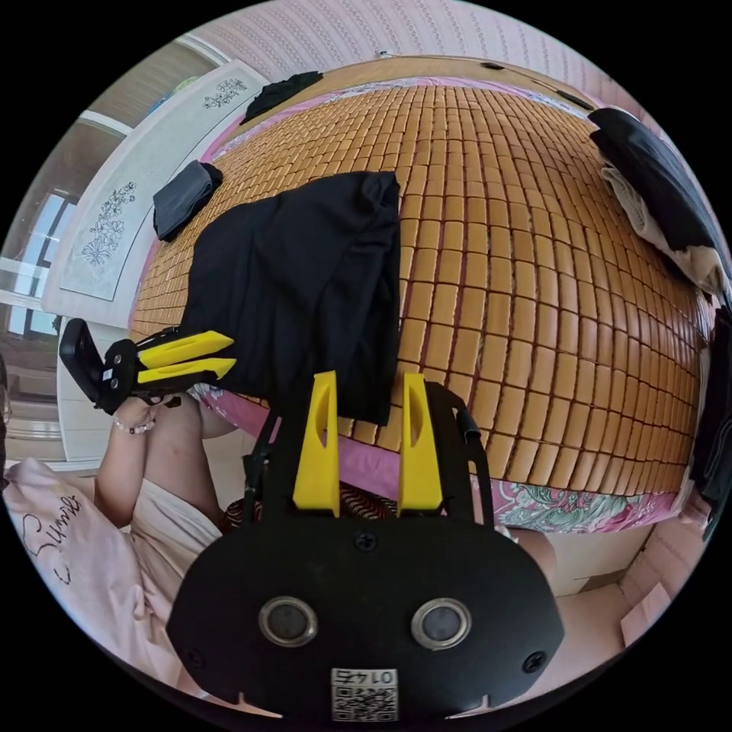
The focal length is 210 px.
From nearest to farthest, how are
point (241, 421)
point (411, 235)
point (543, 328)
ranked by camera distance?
point (543, 328)
point (411, 235)
point (241, 421)

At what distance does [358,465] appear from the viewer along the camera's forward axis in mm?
212

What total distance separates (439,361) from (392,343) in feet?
0.153

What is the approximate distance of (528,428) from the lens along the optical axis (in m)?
0.158

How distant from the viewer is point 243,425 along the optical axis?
0.290 meters

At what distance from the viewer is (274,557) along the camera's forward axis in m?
0.038

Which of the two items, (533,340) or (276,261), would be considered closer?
(533,340)

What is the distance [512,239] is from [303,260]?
9.13 inches

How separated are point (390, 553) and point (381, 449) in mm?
165

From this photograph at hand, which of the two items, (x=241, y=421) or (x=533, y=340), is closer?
(x=533, y=340)

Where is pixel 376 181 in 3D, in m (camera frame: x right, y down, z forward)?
(0.011, -0.231, 0.197)

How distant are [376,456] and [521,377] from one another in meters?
0.158

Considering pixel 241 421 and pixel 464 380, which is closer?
pixel 464 380

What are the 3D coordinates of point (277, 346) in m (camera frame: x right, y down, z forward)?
(-0.099, -0.029, 0.222)

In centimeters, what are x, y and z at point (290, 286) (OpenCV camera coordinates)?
(-8.7, -9.8, 22.1)

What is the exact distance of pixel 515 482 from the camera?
159mm

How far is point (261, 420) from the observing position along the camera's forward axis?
0.876 feet

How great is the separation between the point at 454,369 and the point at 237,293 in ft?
0.937

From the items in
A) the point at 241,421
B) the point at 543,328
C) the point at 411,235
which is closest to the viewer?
the point at 543,328

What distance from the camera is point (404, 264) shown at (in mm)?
207

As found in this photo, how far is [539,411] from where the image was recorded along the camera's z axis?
15.5cm

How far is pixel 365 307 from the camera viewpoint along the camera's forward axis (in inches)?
7.91

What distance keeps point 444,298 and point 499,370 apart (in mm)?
84
